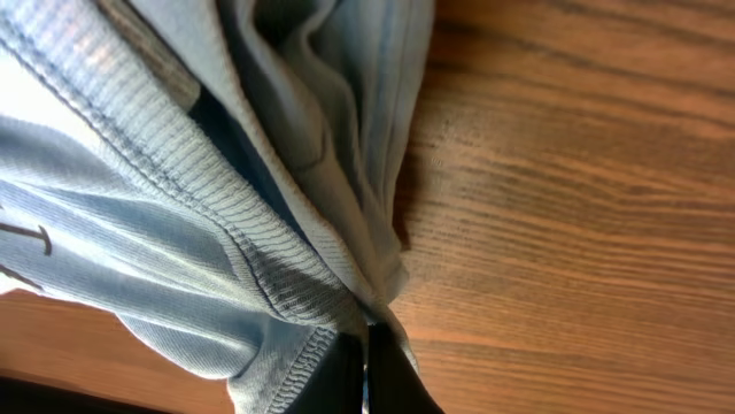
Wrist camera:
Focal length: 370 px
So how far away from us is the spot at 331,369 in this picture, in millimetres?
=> 67 millimetres
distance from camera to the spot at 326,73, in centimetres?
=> 9.2 centimetres
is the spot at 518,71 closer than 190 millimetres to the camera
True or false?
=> True
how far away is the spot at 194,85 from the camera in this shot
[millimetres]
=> 86 millimetres
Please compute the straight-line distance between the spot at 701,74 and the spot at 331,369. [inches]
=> 4.1 inches
